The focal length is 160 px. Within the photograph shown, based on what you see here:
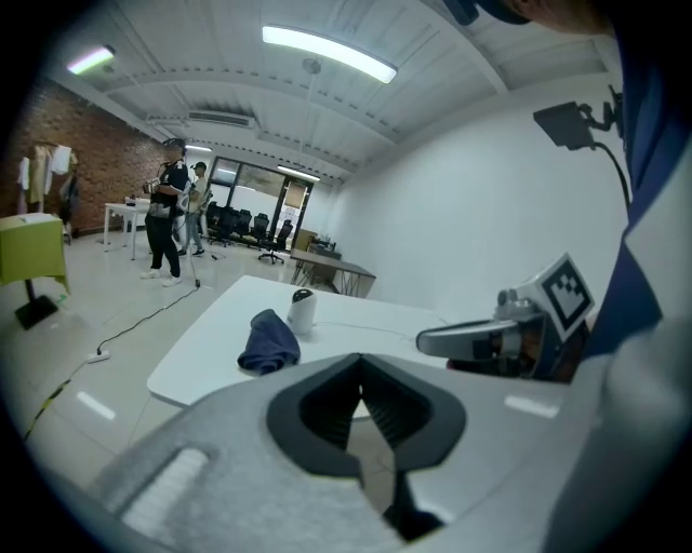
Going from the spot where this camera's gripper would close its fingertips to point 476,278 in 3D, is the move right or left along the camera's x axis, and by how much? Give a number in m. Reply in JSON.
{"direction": "right", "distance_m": 0.760}

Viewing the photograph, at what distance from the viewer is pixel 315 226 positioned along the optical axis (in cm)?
464.0

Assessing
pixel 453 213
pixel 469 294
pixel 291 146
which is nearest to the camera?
pixel 469 294

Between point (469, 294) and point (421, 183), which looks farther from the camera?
point (421, 183)

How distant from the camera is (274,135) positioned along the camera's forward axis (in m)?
2.791

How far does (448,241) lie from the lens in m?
1.134

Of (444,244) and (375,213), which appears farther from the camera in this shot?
(375,213)

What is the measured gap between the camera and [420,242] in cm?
140.7

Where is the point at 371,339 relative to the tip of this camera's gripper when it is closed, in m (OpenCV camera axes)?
(0.049, 0.150, 0.374)

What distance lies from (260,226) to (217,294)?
10.204ft

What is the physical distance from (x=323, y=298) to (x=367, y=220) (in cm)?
206.4

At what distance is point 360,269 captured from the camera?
2107 millimetres

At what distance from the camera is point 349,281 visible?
8.197 feet

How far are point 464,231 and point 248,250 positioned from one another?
4.823 metres

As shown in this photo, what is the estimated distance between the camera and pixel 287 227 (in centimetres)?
384.6

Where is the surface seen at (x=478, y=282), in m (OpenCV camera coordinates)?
(0.772, 0.050, 0.864)

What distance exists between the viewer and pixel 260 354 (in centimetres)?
24.1

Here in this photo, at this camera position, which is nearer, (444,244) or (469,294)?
(469,294)

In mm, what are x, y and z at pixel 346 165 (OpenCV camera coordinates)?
(-159, -2629, 3515)

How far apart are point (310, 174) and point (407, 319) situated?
14.834ft

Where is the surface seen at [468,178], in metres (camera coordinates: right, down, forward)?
(0.910, -0.757, 1.019)

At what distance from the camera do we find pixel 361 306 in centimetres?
76.0

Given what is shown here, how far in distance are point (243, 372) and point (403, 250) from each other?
158.3cm

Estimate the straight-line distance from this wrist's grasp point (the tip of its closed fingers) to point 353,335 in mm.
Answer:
391

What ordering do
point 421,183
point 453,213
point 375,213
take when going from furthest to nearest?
point 375,213
point 421,183
point 453,213

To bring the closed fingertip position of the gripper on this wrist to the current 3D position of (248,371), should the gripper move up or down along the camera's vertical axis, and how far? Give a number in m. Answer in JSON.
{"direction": "down", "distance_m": 0.116}

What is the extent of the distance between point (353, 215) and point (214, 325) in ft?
10.295
